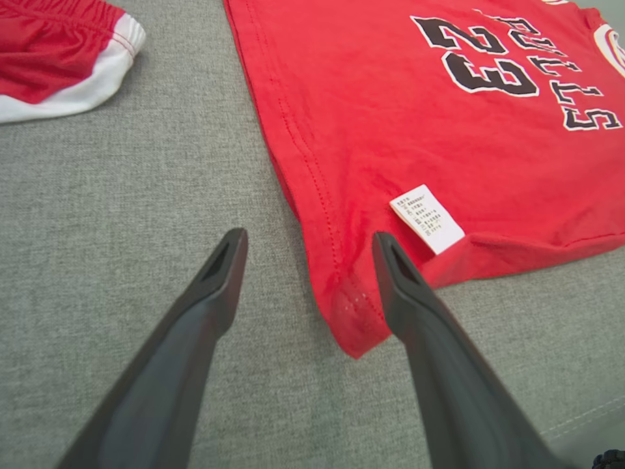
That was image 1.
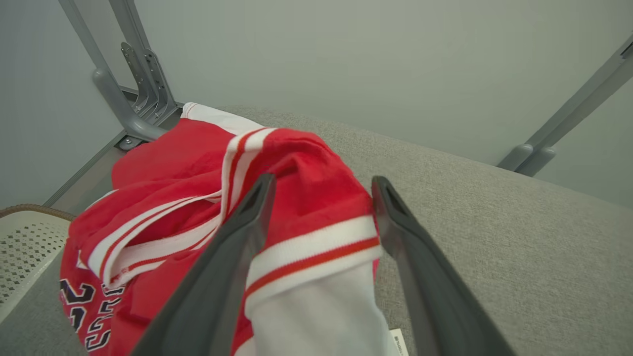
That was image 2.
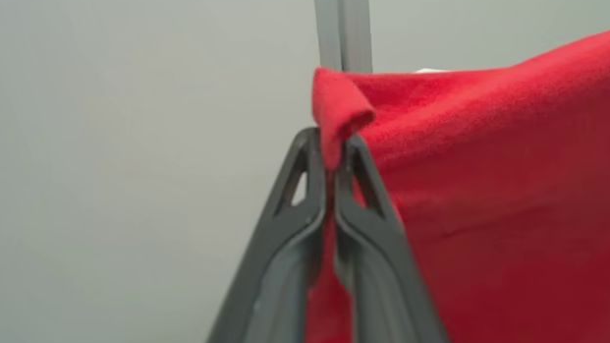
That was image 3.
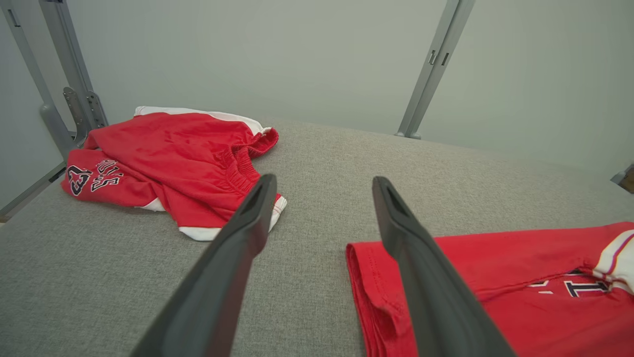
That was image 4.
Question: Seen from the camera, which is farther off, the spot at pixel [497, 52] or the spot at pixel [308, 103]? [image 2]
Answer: spot at pixel [308, 103]

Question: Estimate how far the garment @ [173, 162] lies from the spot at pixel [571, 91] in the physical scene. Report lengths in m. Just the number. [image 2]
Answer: 0.662

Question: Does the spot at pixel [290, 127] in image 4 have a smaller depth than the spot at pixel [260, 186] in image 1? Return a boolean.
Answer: false

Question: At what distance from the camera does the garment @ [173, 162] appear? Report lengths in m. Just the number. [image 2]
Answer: 0.220

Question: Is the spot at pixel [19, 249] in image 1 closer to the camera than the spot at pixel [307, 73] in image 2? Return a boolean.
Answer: true

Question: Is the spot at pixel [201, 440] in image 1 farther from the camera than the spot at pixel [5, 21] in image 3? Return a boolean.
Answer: false

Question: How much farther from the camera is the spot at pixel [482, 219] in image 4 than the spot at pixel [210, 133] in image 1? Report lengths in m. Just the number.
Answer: 0.149

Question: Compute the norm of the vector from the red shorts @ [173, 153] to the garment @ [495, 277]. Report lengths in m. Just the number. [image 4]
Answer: 0.360

